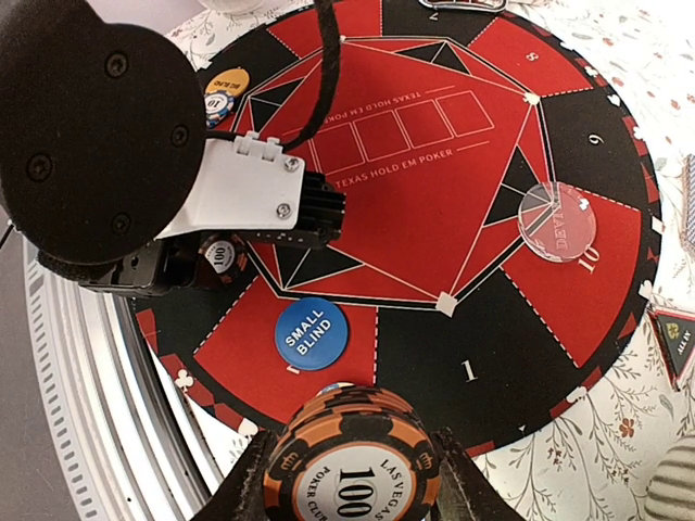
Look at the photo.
What is the distance between pixel [291, 507] and pixel [55, 331], measured point to point? I need it in centimeters. Roughly is fine.

Looks like 34 cm.

What is the distance between pixel [149, 252] and pixel [263, 109], measured point to point? I need it in centimeters. Roughly is fine.

Looks like 21 cm.

What is the distance between pixel [452, 338] and pixel [178, 423], measured point to point? I need it in centimeters. Roughly is fine.

Looks like 20 cm.

From the camera, how far is pixel [420, 458]? I need it in centimeters. Roughly is fine.

I'd say 7 cm.

